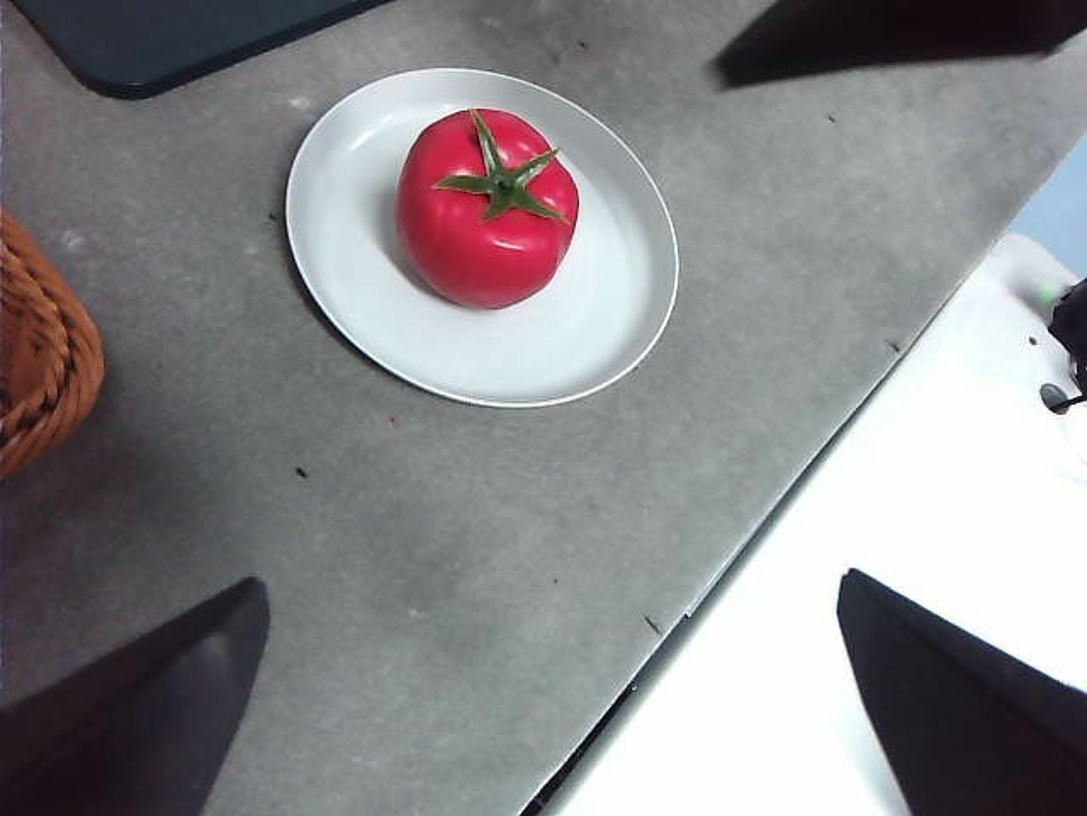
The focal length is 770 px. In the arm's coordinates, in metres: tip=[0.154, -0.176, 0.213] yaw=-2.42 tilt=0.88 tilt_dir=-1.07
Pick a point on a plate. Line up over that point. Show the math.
Plate: at (342, 221)
Going straight down, the gripper lands at: (434, 728)
Gap right in the picture ≈ -0.059 m
Gap up in the picture ≈ 0.214 m
Picture right, in the arm's axes = (cos(yaw), sin(yaw)) = (cos(-2.42), sin(-2.42)) = (-0.751, -0.661)
Picture up, in the arm's axes = (-sin(yaw), cos(yaw)) = (0.661, -0.751)
Move = gap right · picture right + gap up · picture up = -0.059 · (-0.751, -0.661) + 0.214 · (0.661, -0.751) = (0.186, -0.122) m
Goal = tip + move = (0.154, -0.176) + (0.186, -0.122) = (0.340, -0.298) m
Length of the move = √(0.186² + (-0.122)²) = 0.222 m
Lined up to begin with (within 0.02 m)? 0.222 ≥ 0.02, so no
